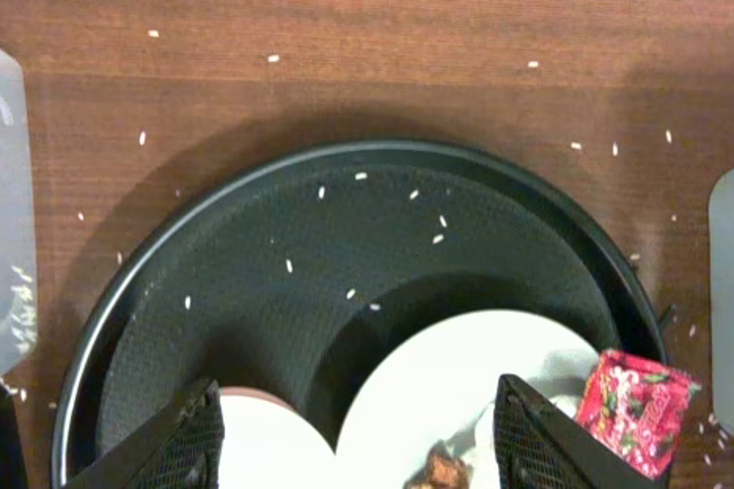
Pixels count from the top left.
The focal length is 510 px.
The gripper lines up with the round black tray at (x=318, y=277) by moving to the left.
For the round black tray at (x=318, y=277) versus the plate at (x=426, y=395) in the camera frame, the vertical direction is up.
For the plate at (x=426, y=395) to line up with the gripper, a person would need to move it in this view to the left.
